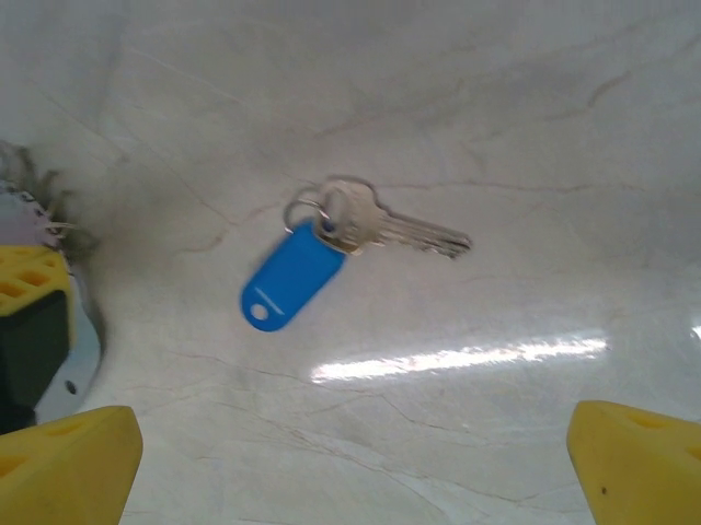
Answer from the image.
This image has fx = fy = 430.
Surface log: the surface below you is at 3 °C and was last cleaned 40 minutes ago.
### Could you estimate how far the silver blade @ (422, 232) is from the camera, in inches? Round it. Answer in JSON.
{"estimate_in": 6}

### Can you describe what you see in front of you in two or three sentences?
A silver key on a ring with a blue tag lies on a pale, veined, marble-like surface. Yellow gripper fingers show at the two lower corners. At the left edge there is a partly visible yellow, black and pale grey object, with something frayed beside it.

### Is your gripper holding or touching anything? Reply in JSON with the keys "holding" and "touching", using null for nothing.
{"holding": null, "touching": null}

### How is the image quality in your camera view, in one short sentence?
The picture is a little soft, with a bright streak of glare at the lower right of centre.

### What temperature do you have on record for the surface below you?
3 °C

